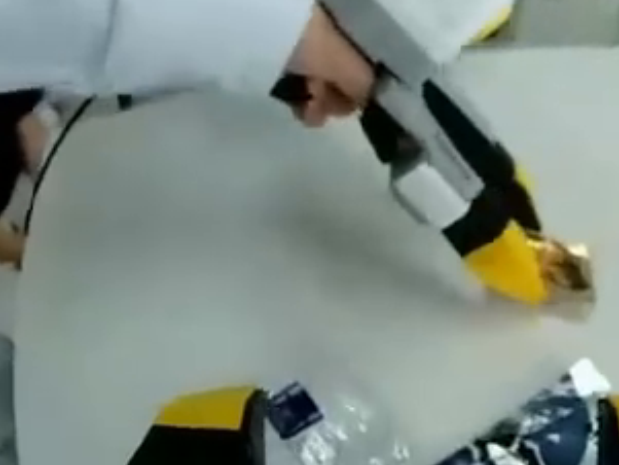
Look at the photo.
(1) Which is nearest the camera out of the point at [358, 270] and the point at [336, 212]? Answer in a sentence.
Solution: The point at [358, 270] is nearer.
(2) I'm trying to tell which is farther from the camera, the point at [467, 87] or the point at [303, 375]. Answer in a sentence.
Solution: I'd go with the point at [467, 87].
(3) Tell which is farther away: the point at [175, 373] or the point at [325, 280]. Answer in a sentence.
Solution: The farther one is the point at [325, 280].
